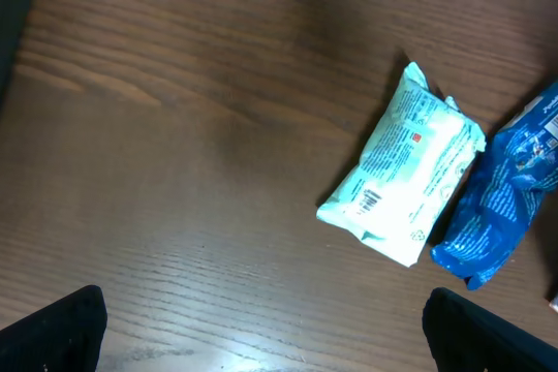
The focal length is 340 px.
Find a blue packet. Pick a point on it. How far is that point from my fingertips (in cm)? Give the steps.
Where the fingertips would meet: pixel (259, 305), depth ≈ 9.5 cm
Blue packet: pixel (514, 177), depth ≈ 24.4 cm
Ahead = object depth - fingertip depth = 24.4 - 9.5 = 14.9 cm
Right of the fingertips ≈ 18.5 cm
Down from the fingertips ≈ -4.1 cm
Distance = √(ahead² + right² + down²) = √(14.9² + 18.5² + (-4.1)²) = 24.1 cm
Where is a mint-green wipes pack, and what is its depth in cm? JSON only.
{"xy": [405, 164], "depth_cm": 23.4}
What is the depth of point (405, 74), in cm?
24.4
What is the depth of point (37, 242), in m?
0.255
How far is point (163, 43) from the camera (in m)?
0.260
